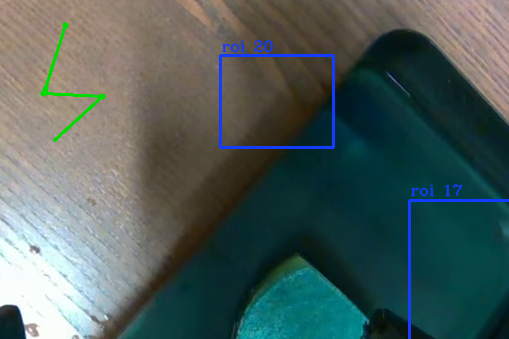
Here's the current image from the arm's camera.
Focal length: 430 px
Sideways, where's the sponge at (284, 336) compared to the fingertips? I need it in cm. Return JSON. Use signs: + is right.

{"right_cm": 4.6}

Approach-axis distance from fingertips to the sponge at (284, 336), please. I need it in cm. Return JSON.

{"estimate_cm": 8.7}

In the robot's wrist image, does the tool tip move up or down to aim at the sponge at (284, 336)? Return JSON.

{"estimate": "down"}

